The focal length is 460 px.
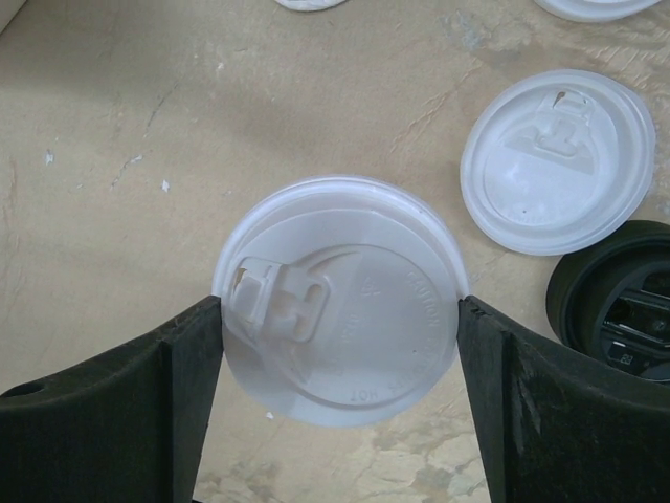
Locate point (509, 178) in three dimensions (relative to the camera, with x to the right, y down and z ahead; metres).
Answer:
(0.093, -0.039, 0.240)

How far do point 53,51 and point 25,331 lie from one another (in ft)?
0.60

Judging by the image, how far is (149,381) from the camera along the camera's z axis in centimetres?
9.2

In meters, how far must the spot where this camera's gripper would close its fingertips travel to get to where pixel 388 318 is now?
0.02

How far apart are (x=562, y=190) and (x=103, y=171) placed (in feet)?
0.85

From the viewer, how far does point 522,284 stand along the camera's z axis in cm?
26.2

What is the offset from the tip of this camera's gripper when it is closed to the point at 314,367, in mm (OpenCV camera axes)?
(-9, 21, 1)

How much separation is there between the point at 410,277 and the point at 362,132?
0.419ft

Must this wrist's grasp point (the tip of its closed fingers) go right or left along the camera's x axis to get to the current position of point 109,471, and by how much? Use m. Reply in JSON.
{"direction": "left", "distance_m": 0.040}

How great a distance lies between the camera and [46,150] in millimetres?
269

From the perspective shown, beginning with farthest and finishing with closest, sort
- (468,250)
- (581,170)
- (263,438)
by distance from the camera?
1. (263,438)
2. (468,250)
3. (581,170)

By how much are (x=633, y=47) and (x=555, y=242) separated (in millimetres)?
102

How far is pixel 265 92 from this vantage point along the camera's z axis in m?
0.24

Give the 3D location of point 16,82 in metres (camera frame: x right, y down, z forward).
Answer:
(-0.179, -0.095, 0.259)

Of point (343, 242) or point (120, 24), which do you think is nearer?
point (343, 242)

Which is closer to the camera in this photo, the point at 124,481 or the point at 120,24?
the point at 124,481

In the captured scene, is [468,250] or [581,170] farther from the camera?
[468,250]

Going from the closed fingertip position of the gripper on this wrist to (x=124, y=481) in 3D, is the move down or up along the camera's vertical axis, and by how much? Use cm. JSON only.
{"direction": "down", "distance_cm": 2.4}

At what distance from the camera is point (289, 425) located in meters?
0.31

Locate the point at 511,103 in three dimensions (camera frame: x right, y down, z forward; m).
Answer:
(0.087, -0.073, 0.223)

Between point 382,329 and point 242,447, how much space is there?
0.23m

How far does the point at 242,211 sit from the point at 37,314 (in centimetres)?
16.4

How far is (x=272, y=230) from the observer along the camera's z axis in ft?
0.45

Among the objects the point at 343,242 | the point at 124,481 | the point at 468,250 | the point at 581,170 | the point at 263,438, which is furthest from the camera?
the point at 263,438

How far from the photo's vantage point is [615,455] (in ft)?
0.20

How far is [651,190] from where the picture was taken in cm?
23.8

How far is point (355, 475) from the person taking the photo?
31.8 cm
